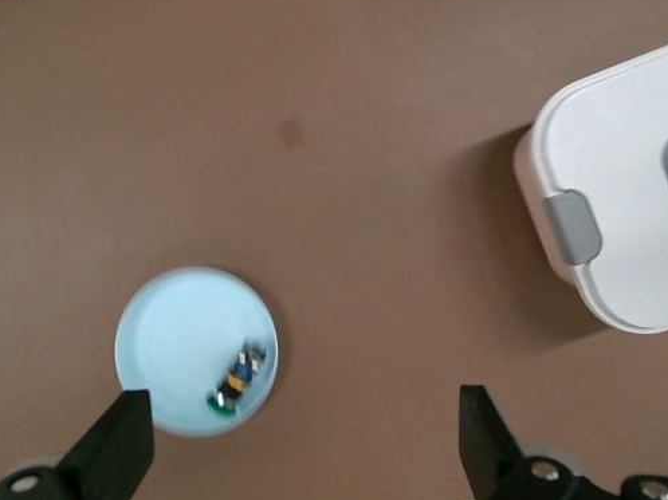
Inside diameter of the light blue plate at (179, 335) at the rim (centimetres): 17.5 centimetres
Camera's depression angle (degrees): 85 degrees
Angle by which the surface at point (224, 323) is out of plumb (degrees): 89 degrees
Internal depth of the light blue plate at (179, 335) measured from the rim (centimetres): 1.8 centimetres
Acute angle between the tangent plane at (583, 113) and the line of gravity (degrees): 90 degrees
